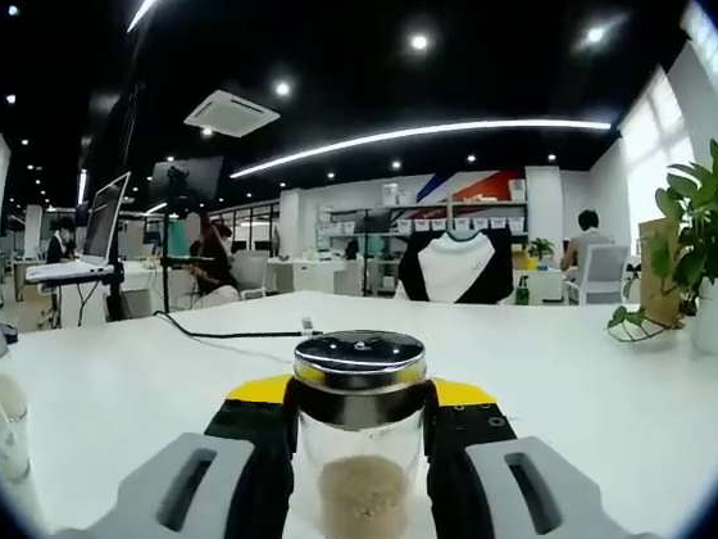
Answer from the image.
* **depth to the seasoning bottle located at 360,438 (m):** 0.09
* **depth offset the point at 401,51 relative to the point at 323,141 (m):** -2.16
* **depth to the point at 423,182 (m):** 5.24
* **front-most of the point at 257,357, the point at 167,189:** point at 257,357
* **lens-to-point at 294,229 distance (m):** 5.46
